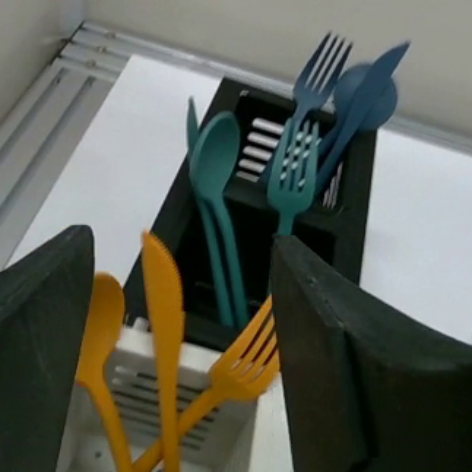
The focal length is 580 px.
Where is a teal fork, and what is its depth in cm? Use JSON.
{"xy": [291, 187], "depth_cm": 28.8}
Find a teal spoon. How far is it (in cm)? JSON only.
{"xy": [212, 161], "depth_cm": 28.8}
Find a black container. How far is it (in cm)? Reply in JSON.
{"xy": [333, 228], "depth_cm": 30.2}
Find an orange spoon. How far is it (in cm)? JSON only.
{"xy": [105, 311], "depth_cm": 21.9}
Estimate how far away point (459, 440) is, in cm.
4.9
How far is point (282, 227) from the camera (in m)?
0.298
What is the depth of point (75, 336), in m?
0.138
